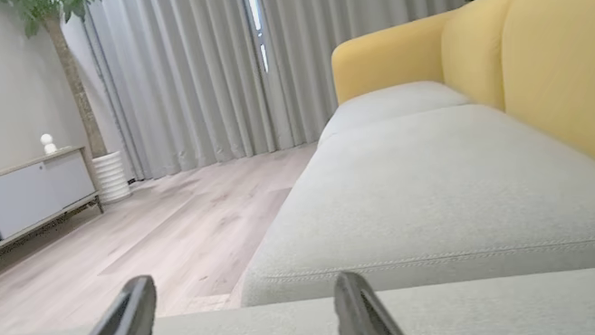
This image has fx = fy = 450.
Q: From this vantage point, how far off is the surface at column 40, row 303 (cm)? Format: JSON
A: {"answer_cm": 157.9}
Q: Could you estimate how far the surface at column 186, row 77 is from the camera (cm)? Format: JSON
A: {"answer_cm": 376.0}
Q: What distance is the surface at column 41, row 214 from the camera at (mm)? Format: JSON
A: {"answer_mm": 2393}
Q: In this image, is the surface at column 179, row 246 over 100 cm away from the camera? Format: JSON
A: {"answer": true}
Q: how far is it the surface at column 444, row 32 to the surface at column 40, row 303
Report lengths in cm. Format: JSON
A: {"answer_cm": 226.3}
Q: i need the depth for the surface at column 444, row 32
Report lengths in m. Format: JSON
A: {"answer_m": 2.471}
